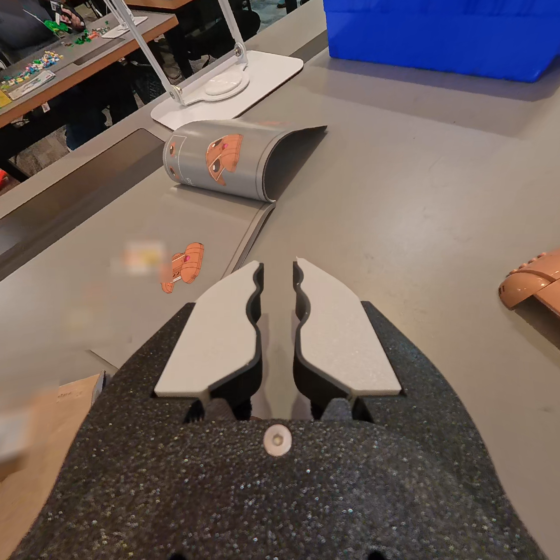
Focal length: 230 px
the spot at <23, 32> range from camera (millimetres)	1269
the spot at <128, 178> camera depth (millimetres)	315
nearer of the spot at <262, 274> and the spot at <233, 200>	spot at <262, 274>
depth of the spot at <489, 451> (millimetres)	124
